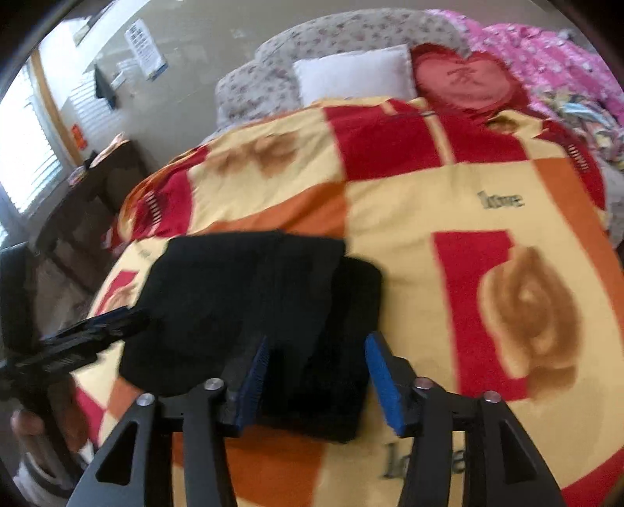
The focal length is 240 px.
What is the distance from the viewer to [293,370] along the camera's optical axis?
0.410ft

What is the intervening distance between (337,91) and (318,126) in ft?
1.602

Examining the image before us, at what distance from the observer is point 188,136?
1214 millimetres

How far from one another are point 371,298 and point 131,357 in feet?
0.692

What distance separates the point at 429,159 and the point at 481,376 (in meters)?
0.239

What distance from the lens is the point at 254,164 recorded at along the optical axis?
317 millimetres

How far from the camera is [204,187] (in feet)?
1.158

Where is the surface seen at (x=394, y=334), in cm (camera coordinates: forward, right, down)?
(16.0, 5.7, 4.1)

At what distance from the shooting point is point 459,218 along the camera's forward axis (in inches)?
8.07

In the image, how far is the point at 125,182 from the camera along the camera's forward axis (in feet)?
4.698

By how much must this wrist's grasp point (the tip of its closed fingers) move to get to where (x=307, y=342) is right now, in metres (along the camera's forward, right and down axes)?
(0.002, -0.004, 0.000)

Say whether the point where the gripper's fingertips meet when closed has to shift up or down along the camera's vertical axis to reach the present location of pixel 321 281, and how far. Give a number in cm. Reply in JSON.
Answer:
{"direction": "up", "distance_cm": 3.4}

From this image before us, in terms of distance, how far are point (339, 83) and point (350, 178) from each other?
23.11 inches

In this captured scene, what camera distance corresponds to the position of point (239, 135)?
0.436 metres

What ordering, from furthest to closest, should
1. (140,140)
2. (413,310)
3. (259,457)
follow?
1. (140,140)
2. (413,310)
3. (259,457)

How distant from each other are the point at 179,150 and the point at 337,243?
5.534ft

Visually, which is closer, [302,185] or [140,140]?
[302,185]

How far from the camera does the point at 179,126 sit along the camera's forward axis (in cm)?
115.1

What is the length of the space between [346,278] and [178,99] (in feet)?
5.268

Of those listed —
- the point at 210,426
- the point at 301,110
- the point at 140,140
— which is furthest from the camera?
the point at 140,140

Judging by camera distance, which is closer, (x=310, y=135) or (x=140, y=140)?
(x=310, y=135)

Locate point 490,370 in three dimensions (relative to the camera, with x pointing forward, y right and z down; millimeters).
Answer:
(120, 118, 63)

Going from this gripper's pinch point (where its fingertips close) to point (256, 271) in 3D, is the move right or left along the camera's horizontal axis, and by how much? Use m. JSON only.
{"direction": "left", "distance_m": 0.041}

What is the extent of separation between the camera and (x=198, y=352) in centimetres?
15.0

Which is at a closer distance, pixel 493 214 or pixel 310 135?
pixel 493 214

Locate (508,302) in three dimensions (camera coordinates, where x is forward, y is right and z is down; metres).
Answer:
(0.142, 0.152, 0.020)

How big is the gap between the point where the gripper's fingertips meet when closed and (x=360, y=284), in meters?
0.054
